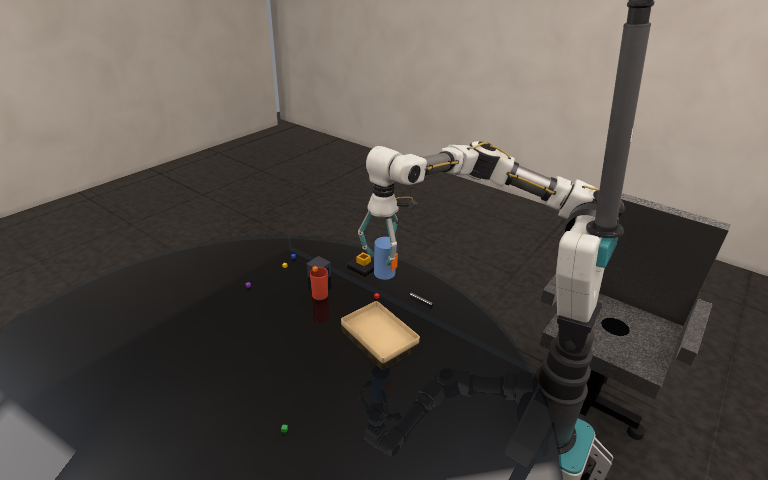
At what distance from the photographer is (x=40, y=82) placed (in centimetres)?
343.8

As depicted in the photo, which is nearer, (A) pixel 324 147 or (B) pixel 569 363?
(B) pixel 569 363

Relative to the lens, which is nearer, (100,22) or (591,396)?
(591,396)

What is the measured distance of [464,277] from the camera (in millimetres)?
3086

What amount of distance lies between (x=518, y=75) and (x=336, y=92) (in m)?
1.888

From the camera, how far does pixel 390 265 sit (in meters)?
1.432

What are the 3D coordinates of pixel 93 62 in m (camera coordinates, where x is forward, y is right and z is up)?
(3.663, -2.167, 1.324)

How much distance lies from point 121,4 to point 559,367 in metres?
3.960

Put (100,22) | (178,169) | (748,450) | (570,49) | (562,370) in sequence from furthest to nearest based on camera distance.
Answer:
1. (178,169)
2. (100,22)
3. (570,49)
4. (748,450)
5. (562,370)

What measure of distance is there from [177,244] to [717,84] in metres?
3.535

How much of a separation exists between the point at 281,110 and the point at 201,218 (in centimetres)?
222.2

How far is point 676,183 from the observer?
3291 millimetres

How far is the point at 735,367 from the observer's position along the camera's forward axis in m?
2.504

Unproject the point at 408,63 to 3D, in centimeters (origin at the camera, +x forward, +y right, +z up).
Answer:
(417.5, 20.8, 150.1)

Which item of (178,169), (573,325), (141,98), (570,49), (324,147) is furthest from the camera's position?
(324,147)

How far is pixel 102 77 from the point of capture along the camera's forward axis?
3749 mm

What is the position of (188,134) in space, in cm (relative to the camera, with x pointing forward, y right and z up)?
(450.3, -179.3, 96.8)

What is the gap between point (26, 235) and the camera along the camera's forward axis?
3.351 m

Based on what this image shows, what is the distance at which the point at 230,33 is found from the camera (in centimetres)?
448.7

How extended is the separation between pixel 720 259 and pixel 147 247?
385.1cm

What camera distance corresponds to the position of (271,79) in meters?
5.044

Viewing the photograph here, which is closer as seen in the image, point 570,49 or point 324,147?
point 570,49

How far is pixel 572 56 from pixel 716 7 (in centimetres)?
83.0
